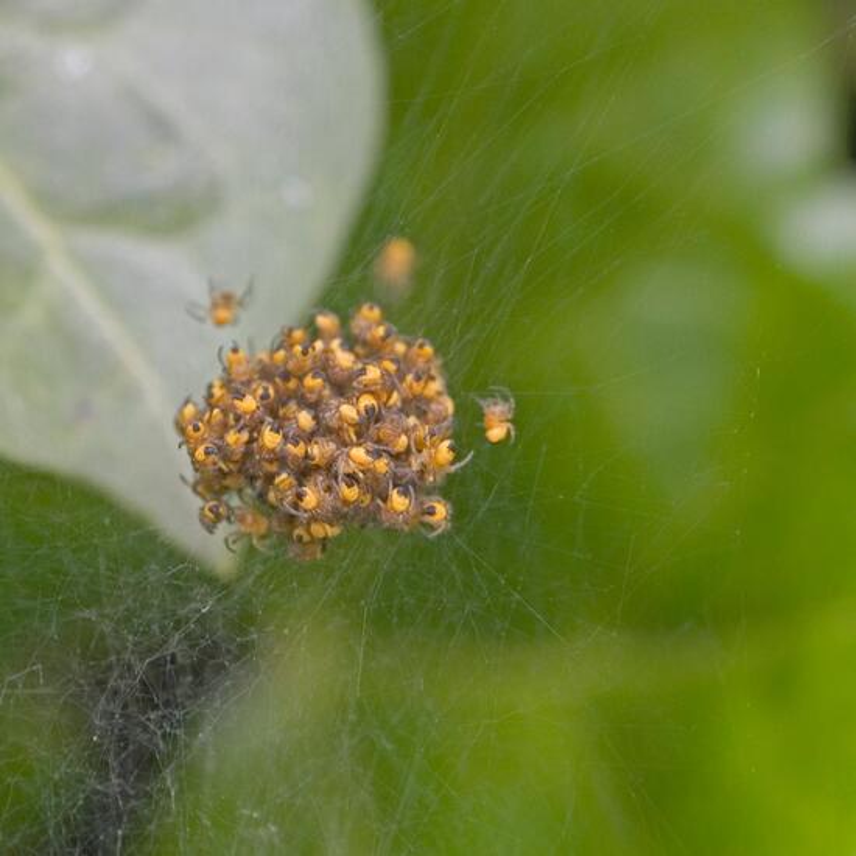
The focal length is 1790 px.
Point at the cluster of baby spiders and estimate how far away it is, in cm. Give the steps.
Position in the image: (322, 435)
Edges: (192, 463), (453, 403)
Size in the image = √((453 - 192)² + (463 - 403)²) = 268 px
Actual size ≈ 1.3 cm
Depth = focal length · actual size / size in the image = 1790 · 1.3 / 268 = 8.7 cm
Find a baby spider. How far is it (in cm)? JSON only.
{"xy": [220, 305], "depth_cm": 10.0}
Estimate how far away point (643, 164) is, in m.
0.096
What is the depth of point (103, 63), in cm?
10.1
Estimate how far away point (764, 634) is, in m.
0.089
